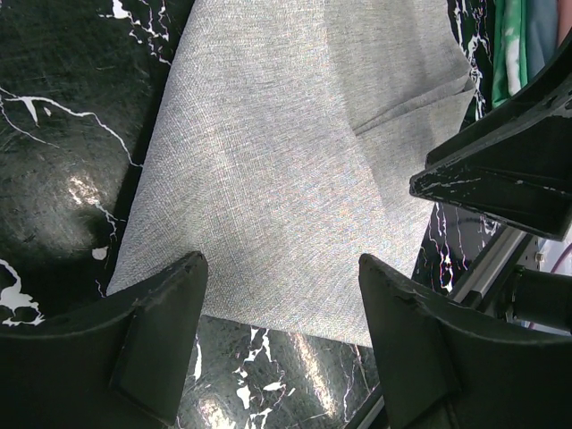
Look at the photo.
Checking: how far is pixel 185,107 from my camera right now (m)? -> The camera is 0.144 meters from pixel 185,107.
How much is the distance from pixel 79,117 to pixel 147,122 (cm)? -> roughly 2.6 centimeters
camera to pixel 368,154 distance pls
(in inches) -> The depth is 9.1 inches.
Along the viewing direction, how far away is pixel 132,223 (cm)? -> It's 13.5 centimeters away.
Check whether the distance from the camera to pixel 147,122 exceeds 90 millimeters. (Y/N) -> Y
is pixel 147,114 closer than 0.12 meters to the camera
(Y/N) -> N
